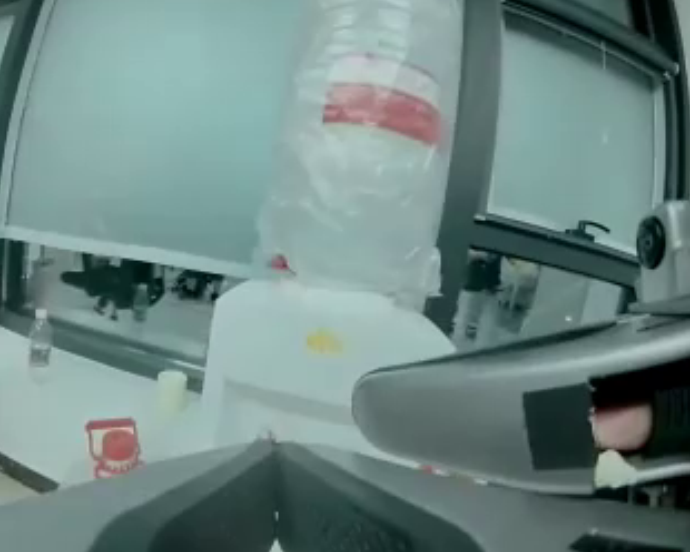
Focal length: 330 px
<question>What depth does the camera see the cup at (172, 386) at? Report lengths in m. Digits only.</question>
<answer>0.836</answer>
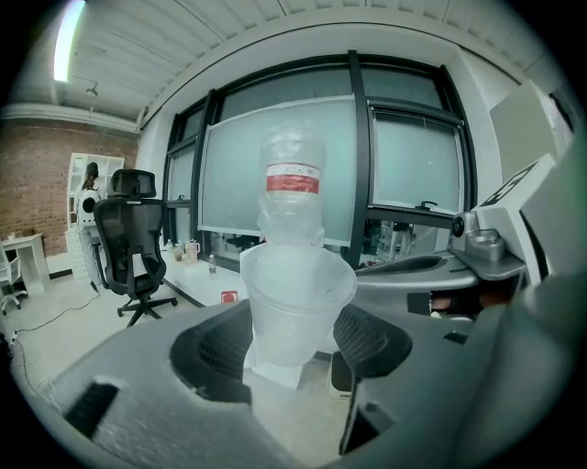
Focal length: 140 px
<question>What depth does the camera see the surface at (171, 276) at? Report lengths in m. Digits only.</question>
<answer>1.280</answer>
